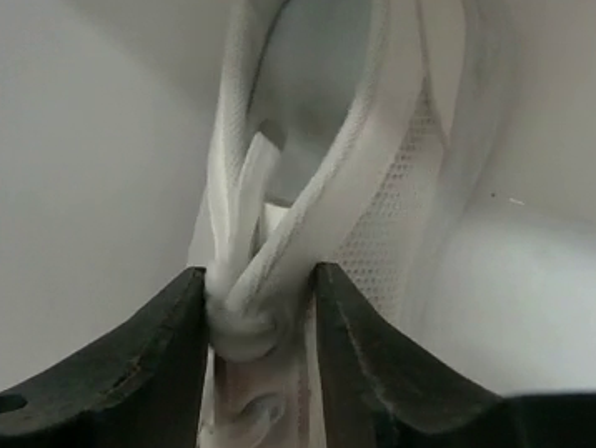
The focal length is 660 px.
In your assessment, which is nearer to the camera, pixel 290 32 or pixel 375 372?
pixel 375 372

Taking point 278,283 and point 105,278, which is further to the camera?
point 105,278

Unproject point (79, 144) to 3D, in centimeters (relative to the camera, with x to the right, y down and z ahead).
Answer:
(-5.9, -2.2, 17.5)

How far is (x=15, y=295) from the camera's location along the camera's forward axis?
17.1 cm

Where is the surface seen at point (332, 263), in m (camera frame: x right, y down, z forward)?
(0.007, 0.009, 0.143)

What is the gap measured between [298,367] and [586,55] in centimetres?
13.7

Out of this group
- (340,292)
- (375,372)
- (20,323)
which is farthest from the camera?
(20,323)

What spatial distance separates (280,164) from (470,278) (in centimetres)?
9.5

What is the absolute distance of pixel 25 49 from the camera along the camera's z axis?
0.157 meters

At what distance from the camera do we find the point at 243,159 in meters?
0.141

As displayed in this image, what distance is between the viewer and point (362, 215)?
0.143 m

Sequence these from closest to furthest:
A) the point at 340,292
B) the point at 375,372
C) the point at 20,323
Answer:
the point at 375,372
the point at 340,292
the point at 20,323

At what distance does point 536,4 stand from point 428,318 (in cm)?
10.8

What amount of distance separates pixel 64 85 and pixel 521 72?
140mm

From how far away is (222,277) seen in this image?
13.0cm

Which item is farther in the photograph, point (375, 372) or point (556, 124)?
point (556, 124)

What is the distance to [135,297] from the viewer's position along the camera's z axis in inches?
8.03

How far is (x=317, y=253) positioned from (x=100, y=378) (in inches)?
2.39

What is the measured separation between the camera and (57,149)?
6.71 inches

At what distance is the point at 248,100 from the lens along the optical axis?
15.0 centimetres

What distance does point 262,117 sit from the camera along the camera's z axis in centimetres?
15.1

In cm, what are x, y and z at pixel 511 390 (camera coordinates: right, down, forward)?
(6.5, 5.0, 20.3)

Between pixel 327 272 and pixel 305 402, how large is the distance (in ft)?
0.095
